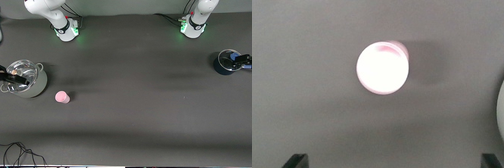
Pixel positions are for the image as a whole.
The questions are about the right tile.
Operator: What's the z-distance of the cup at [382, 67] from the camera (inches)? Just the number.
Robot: 18.3
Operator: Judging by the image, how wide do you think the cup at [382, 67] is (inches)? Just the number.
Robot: 3.2
